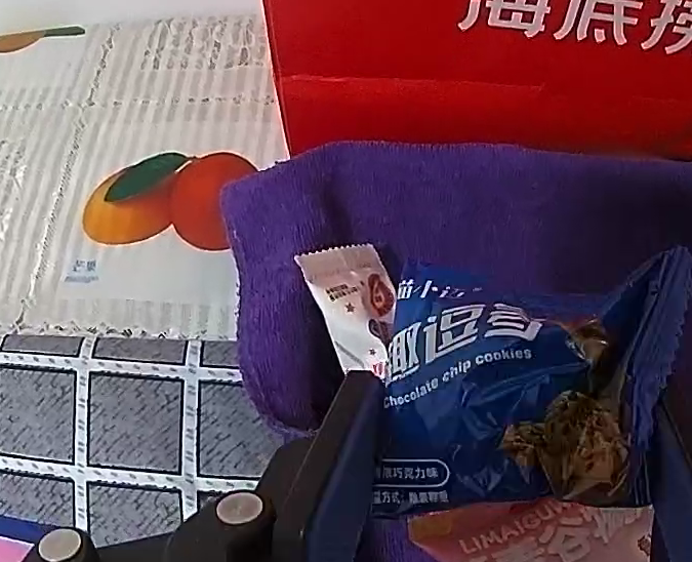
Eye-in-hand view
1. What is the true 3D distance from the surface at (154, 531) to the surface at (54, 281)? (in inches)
4.3
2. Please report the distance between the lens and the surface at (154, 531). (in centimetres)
19.7
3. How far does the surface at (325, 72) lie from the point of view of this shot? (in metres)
0.222
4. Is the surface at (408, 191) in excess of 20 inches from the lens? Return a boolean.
false
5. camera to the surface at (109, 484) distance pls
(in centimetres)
20.4
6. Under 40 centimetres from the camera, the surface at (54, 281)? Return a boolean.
true
